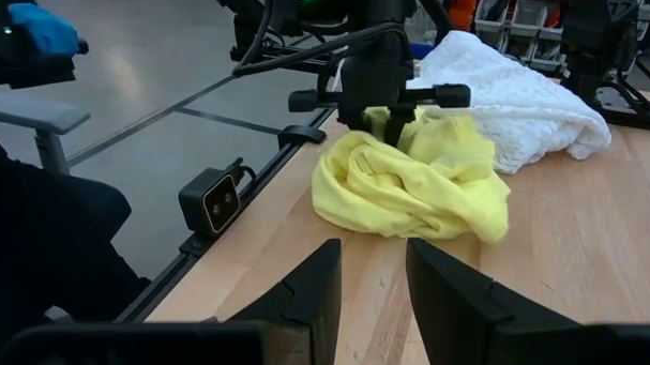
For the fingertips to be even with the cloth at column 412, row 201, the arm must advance 193 millimeters.
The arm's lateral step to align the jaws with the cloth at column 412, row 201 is 56 millimeters right.
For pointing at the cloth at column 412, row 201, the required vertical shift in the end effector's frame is down.
